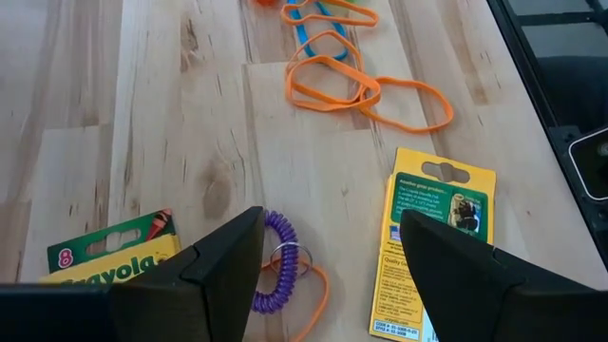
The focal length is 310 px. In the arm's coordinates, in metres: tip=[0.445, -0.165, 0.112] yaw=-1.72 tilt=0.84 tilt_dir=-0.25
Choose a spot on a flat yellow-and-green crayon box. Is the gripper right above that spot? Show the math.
Flat yellow-and-green crayon box: pixel (401, 288)
Going straight down, the gripper lands at: (307, 270)
Error right in the picture ≈ 0.054 m
Error up in the picture ≈ -0.011 m
Picture right, in the arm's axes = (cos(yaw), sin(yaw)) = (cos(-1.72), sin(-1.72)) = (-0.149, -0.989)
Picture up, in the arm's axes = (-sin(yaw), cos(yaw)) = (0.989, -0.149)
Move = error right × picture right + error up × picture up = 0.054 × (-0.149, -0.989) + (-0.011) × (0.989, -0.149) = (-0.019, -0.052) m
Goal = tip + move = (0.445, -0.165) + (-0.019, -0.052) = (0.426, -0.217) m
Length of the move = √((-0.019)² + (-0.052)²) = 0.055 m
Lined up (within 0.02 m)? 0.055 ≥ 0.02, so no
